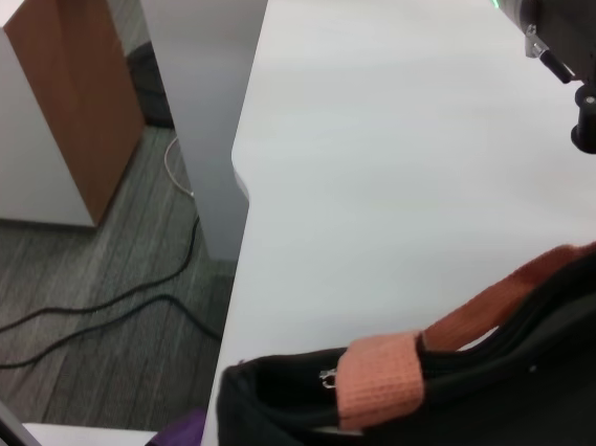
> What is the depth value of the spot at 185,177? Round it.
169 centimetres.
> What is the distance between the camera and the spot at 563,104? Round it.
56 centimetres.
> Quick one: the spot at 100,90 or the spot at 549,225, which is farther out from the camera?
The spot at 100,90.
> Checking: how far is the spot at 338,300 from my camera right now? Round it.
44 centimetres.
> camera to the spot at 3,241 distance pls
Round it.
158 centimetres.
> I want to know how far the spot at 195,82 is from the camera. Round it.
100 centimetres.
